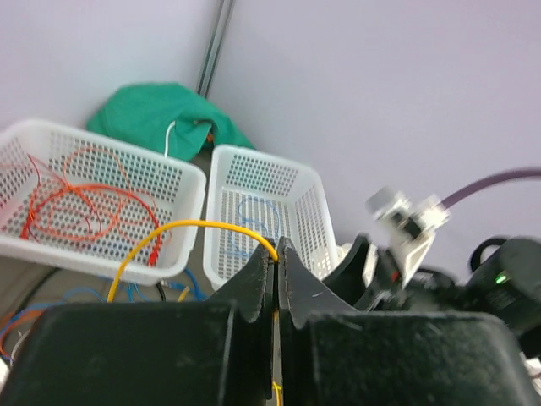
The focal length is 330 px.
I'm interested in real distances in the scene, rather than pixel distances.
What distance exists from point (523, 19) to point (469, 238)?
390 mm

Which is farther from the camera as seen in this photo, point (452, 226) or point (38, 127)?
point (452, 226)

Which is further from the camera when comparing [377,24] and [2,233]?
[377,24]

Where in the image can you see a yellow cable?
(184, 223)

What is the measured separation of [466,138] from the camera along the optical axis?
1.970 feet

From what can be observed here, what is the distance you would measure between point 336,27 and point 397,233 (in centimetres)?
54.1

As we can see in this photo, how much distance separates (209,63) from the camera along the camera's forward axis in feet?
2.85

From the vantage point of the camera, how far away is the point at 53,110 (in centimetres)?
65.2

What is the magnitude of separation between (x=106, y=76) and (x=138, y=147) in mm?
185

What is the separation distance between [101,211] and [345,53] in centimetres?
57.7

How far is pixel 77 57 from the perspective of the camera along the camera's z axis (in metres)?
0.62

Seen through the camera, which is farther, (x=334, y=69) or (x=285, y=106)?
(x=285, y=106)

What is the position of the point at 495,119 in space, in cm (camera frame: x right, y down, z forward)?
(38.0, -14.4, 56.2)

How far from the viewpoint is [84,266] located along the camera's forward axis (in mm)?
510

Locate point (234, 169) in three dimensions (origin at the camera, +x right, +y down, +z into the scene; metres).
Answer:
(-0.095, -0.080, 0.783)

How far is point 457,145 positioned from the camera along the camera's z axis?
61.4 cm

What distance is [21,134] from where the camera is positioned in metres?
0.58

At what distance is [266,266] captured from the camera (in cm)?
10.7
